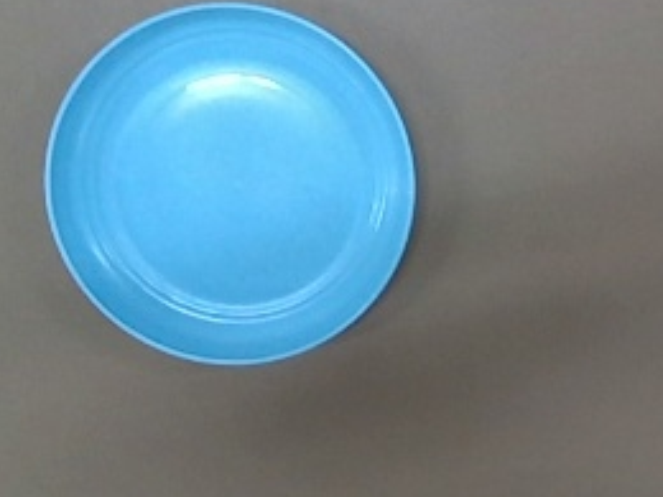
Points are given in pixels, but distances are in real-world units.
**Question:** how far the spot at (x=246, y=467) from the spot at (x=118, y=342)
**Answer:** 0.105 m.

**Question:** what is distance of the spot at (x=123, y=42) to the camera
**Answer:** 0.528 m.

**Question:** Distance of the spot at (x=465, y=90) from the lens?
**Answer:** 0.547 m.

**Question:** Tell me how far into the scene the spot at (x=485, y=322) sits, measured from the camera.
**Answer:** 0.575 m.

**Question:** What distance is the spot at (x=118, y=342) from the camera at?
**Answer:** 0.588 m.

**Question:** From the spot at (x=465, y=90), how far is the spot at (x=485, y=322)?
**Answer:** 0.135 m.

